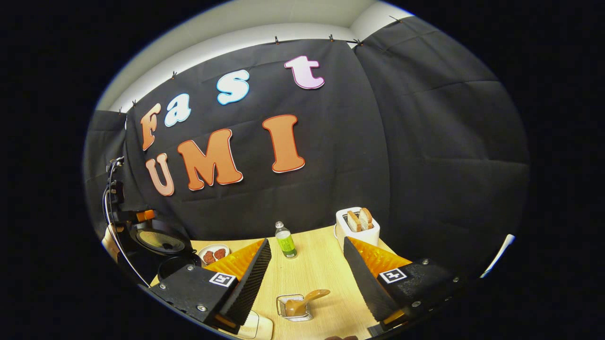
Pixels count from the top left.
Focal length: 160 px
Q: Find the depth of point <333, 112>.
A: 70.7cm
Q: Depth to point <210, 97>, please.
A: 61.3cm
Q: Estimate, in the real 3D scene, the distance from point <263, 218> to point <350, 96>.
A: 90.4cm
